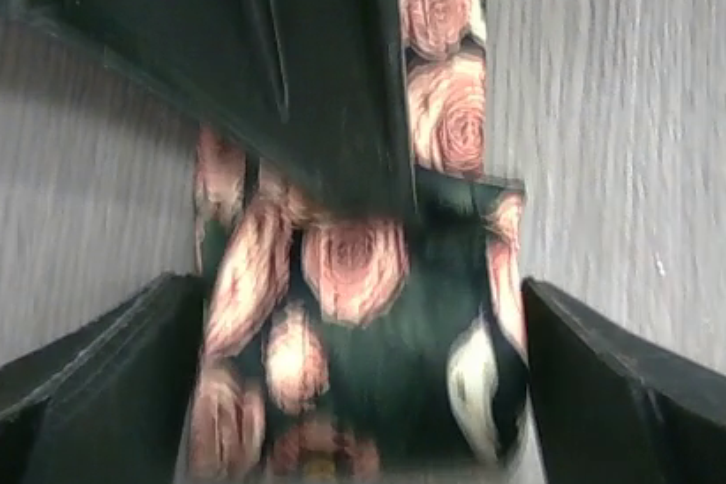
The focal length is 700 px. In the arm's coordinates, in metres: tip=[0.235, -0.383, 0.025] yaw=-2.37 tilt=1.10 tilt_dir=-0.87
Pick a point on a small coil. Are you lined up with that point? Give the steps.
Small coil: pixel (357, 368)
Where the gripper would land if lowered straight down: (358, 295)
Offset right in the image ≈ -0.001 m
Offset up in the image ≈ -0.015 m
Image right, in the arm's axes = (cos(yaw), sin(yaw)) = (cos(-2.37), sin(-2.37)) = (-0.717, -0.697)
Image up, in the arm's axes = (-sin(yaw), cos(yaw)) = (0.697, -0.717)
Move = offset right · image right + offset up · image up = -0.001 · (-0.717, -0.697) + (-0.015) · (0.697, -0.717) = (-0.010, 0.011) m
New position = tip + move = (0.235, -0.383) + (-0.010, 0.011) = (0.225, -0.372) m
Length of the move = √((-0.010)² + 0.011²) = 0.015 m
Lined up (within 0.02 m)? 0.015 < 0.02, so yes
